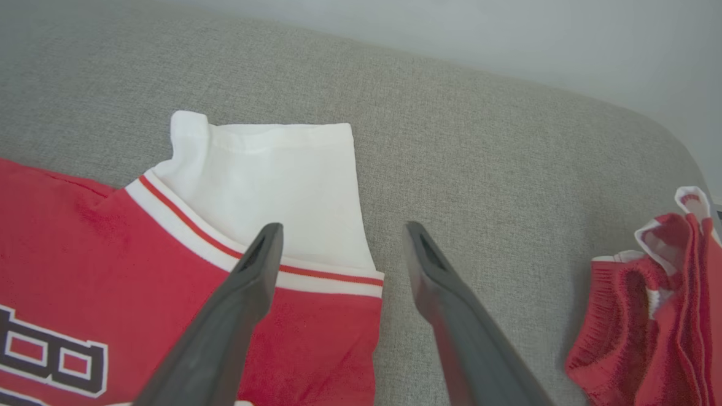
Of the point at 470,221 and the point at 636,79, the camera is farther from the point at 636,79.
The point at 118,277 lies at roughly 16.0 cm from the camera.
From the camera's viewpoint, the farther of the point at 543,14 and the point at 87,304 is the point at 543,14.
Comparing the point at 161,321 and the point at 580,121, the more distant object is the point at 580,121.
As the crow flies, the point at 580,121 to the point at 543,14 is 15.4 cm.
